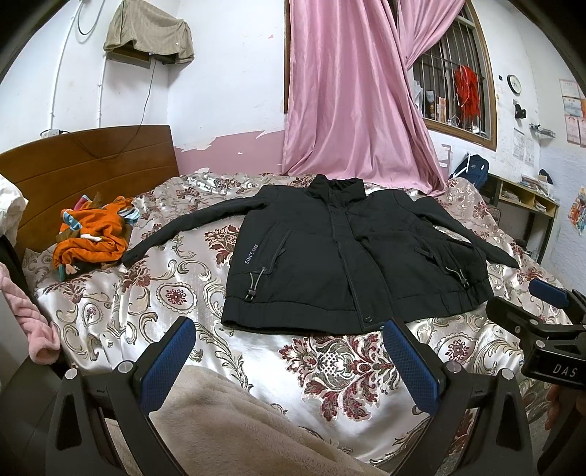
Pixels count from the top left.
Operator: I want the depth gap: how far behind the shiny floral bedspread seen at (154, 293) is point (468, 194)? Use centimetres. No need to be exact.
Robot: Something like 68cm.
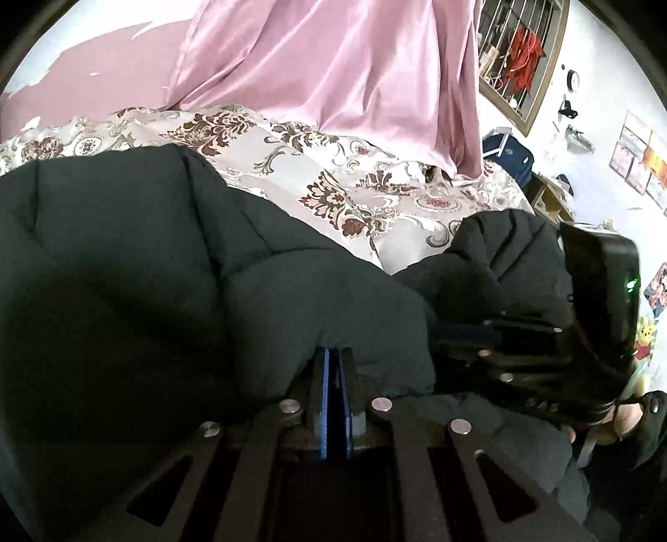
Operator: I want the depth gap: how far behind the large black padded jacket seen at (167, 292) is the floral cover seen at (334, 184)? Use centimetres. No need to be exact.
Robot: Something like 21cm.
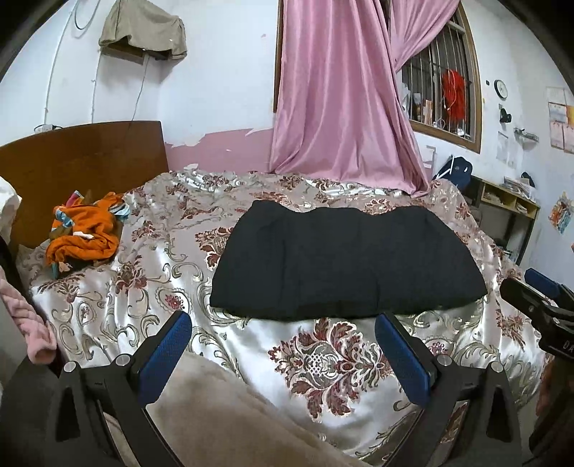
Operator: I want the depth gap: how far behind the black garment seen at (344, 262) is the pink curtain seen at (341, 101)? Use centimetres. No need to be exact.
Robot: Something like 84cm.
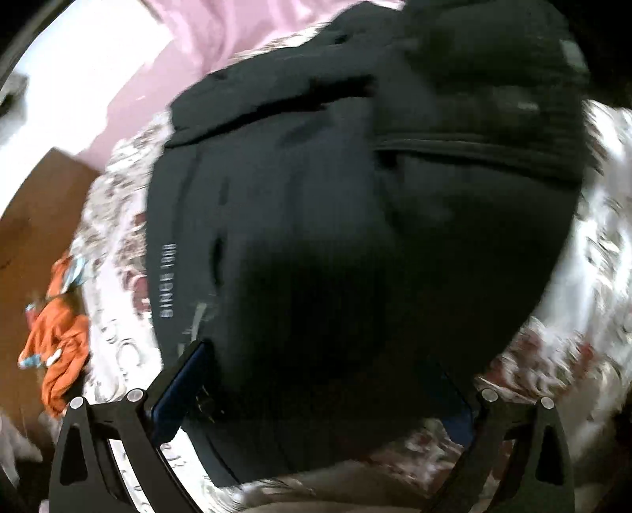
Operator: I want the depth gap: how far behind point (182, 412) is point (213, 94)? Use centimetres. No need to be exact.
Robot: Something like 22cm.
